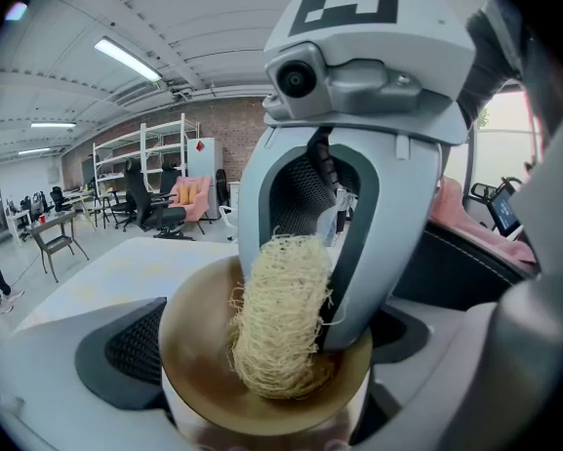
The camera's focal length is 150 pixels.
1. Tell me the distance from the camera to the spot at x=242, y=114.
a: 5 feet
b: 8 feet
b: 8 feet
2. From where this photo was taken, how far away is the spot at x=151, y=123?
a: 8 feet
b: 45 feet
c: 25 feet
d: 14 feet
a: 8 feet
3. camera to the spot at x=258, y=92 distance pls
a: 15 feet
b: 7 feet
b: 7 feet
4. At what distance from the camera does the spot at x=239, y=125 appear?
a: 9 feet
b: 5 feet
a: 9 feet
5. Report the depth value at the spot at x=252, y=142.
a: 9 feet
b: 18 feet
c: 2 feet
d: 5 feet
a: 9 feet
